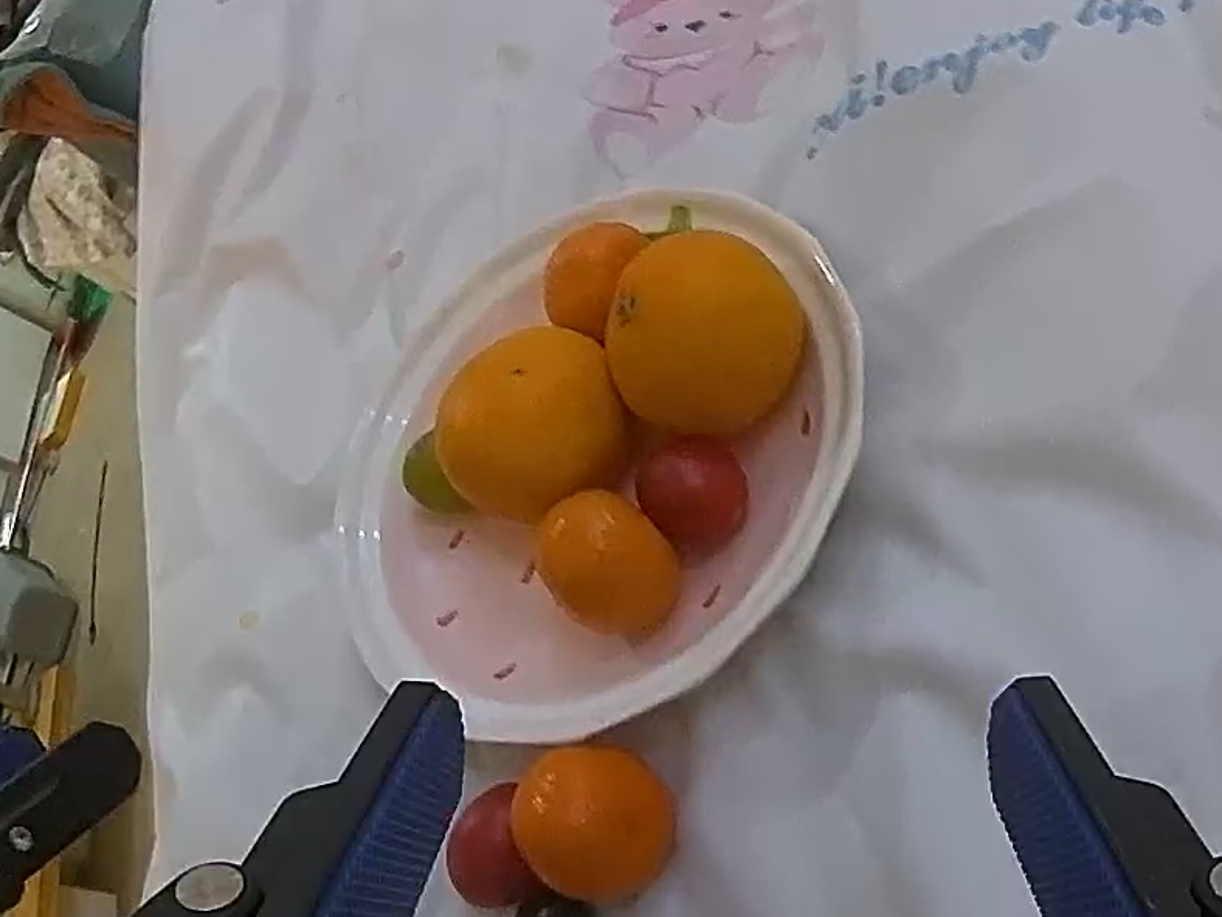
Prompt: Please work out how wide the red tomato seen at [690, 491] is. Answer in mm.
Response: 31 millimeters.

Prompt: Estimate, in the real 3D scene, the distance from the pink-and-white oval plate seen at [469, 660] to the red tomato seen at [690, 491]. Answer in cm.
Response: 9.5 centimeters.

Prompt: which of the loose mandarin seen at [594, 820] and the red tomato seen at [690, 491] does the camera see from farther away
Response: The red tomato.

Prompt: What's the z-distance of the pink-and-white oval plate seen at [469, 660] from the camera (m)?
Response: 0.297 meters.

